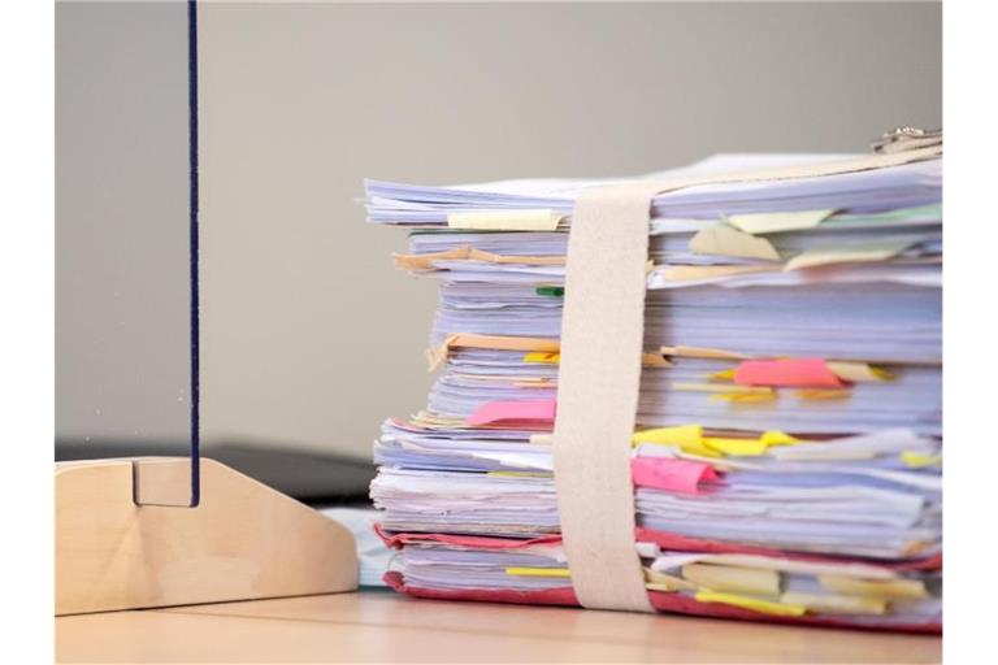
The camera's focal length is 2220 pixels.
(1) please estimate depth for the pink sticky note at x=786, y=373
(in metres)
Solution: 1.093 m
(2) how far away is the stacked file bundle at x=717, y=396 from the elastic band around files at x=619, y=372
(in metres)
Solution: 0.051 m
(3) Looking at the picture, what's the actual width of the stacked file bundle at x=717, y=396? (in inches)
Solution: 10.9 in
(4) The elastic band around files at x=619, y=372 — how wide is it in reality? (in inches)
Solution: 1.6 in
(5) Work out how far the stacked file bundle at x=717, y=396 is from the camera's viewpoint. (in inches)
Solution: 44.2 in
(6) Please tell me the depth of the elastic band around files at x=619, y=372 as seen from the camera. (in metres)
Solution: 1.125 m
